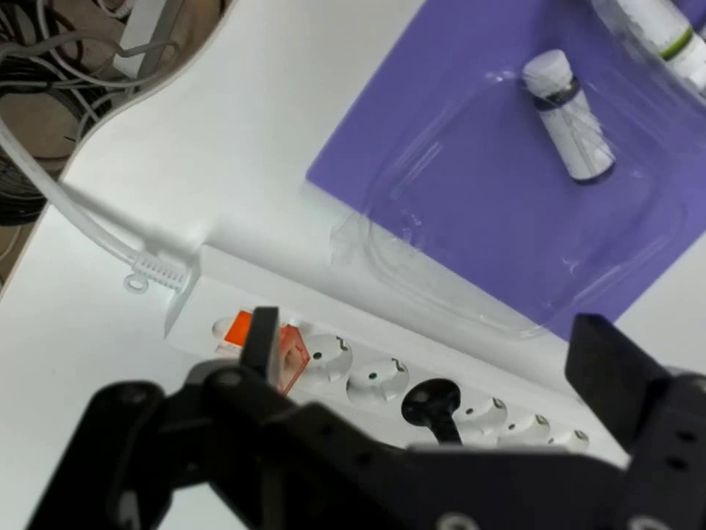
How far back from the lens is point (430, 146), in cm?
30.9cm

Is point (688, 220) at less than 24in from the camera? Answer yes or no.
yes

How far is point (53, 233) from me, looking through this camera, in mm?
281mm

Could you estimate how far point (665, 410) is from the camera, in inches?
4.0in

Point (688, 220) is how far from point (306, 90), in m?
0.278m

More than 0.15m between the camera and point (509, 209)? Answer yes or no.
yes

